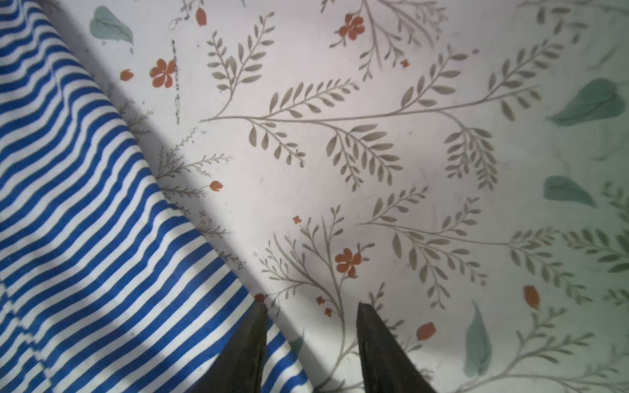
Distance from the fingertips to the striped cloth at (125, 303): 109mm.
